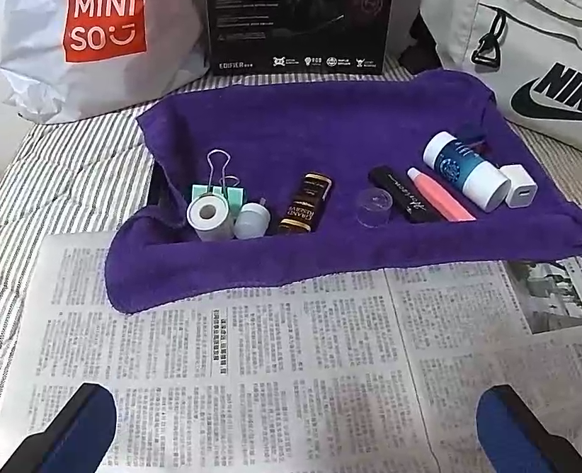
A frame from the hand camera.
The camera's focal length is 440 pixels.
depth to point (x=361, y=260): 29.5 cm
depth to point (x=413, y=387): 24.5 cm
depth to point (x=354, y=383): 24.9 cm
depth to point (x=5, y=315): 28.0 cm
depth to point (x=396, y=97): 42.4 cm
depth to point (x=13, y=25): 35.6 cm
